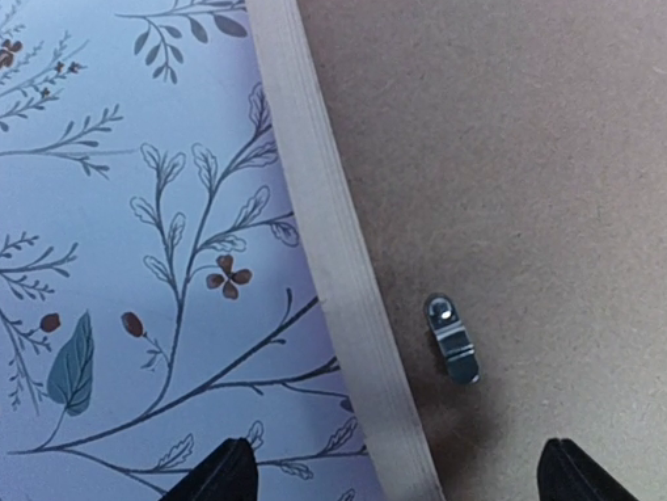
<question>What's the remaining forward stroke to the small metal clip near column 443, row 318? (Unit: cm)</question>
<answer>3.1 cm</answer>
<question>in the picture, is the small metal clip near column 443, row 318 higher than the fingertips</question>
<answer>yes</answer>
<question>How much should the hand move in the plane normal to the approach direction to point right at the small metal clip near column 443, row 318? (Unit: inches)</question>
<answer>0.5 in right and 0.8 in up</answer>
